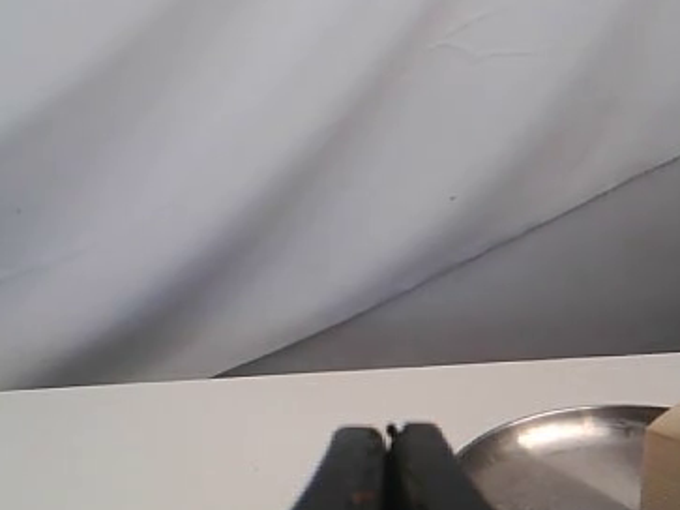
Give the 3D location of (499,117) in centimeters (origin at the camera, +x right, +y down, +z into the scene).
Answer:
(12.1, -10.4, 69.7)

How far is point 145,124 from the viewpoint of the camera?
664 mm

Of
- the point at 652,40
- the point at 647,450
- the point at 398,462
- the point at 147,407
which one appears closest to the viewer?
the point at 398,462

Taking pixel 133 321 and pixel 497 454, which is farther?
pixel 133 321

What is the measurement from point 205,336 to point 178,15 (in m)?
0.252

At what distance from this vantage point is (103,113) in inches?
25.83

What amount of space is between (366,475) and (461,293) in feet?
2.210

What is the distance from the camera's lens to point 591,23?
2.218 ft

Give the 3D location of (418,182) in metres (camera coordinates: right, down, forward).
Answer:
(0.061, -0.056, 0.713)

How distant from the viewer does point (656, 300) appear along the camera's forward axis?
79.7cm

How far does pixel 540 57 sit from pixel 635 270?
0.215 metres

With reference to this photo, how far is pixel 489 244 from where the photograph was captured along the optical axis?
74.9 centimetres

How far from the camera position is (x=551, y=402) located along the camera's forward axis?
22.03 inches

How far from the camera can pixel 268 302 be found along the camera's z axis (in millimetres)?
738

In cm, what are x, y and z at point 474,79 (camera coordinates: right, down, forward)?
(10.0, -13.0, 68.3)

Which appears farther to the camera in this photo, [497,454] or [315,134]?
[315,134]

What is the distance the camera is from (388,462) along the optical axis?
0.105m

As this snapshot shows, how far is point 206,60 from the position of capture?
0.651 m

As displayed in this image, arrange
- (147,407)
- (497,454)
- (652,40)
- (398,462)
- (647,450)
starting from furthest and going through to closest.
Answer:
(652,40)
(147,407)
(497,454)
(647,450)
(398,462)

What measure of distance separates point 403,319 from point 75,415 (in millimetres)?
286

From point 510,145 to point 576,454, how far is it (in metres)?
0.297

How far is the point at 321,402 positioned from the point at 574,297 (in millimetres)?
295

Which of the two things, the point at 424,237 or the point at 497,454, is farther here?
the point at 424,237
